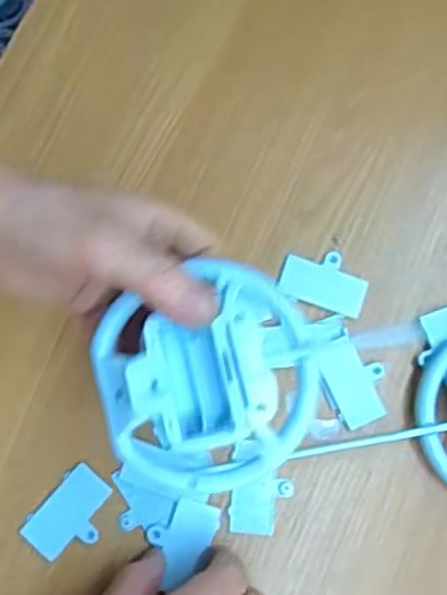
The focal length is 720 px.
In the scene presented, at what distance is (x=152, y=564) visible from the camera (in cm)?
38.5

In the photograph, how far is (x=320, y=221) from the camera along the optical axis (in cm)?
46.6

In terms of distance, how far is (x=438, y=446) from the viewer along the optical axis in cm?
43.9

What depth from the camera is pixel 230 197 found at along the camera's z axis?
0.465 meters

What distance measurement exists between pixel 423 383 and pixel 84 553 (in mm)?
220

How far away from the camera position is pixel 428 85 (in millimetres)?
507

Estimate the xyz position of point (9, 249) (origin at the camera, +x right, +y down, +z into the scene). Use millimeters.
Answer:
(-98, -22, 322)

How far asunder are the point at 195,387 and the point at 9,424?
158mm

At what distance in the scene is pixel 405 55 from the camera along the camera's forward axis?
0.513 metres

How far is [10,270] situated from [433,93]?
320 mm

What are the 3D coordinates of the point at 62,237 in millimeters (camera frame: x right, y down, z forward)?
(-68, -25, 300)

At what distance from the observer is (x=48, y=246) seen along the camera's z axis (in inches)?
12.17

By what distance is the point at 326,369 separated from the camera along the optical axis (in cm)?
44.4

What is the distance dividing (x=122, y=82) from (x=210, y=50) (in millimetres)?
64

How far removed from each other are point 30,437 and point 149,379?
0.442ft

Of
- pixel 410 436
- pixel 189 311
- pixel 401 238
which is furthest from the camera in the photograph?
pixel 401 238

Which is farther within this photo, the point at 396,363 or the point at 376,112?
the point at 376,112

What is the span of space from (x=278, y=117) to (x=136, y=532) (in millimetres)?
276

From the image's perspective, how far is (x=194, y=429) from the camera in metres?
0.316

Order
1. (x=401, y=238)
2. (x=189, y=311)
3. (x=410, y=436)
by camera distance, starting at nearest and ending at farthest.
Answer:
(x=189, y=311) → (x=410, y=436) → (x=401, y=238)

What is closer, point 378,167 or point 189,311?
point 189,311

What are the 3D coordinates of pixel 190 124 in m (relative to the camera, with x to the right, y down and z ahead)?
(-0.022, -0.114, 0.476)
